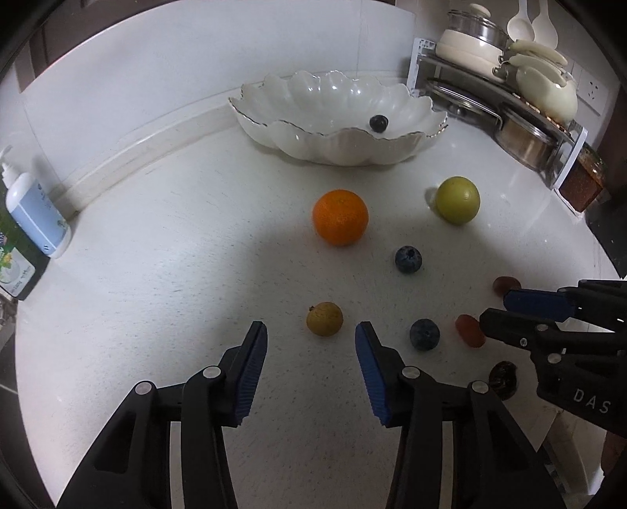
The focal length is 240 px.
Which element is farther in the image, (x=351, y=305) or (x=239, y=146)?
(x=239, y=146)

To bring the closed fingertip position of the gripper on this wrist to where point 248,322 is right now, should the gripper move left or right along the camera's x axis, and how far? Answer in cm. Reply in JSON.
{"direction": "left", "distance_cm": 4.4}

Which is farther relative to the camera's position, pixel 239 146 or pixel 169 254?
pixel 239 146

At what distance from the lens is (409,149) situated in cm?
20.8

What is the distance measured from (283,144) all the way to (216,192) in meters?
0.09

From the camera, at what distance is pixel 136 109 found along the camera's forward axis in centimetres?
22.3

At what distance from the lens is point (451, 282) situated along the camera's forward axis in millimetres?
179

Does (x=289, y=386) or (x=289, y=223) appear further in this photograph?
(x=289, y=223)

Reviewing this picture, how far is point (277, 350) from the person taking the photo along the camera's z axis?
6.01 inches

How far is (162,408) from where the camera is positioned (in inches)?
2.38

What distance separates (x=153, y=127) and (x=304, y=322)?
0.35 metres

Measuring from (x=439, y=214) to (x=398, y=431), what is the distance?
20.4 centimetres

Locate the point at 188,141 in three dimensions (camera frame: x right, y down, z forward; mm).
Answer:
(-192, -197, 306)

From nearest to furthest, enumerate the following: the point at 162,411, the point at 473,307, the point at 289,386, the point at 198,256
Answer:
1. the point at 162,411
2. the point at 289,386
3. the point at 473,307
4. the point at 198,256

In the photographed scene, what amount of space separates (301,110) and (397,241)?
0.28 meters

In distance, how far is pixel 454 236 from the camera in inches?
8.11

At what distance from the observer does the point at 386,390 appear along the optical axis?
0.07 m

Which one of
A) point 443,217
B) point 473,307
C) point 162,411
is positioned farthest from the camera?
point 443,217

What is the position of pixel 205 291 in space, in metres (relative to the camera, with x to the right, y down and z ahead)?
(-0.082, 0.019, 0.176)

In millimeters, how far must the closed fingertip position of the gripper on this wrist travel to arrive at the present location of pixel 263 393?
55

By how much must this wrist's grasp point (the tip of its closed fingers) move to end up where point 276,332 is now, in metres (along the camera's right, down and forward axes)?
(-0.023, 0.010, 0.029)

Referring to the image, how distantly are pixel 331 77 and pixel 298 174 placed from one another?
0.25m

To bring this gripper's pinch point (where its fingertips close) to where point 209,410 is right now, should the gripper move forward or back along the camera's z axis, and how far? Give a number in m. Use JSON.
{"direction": "back", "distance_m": 0.073}

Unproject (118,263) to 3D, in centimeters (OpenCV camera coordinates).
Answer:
(-19.8, -0.3, 19.1)

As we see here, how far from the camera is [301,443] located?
4.69 inches

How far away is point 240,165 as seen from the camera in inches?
10.48

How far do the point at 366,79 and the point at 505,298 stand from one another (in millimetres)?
400
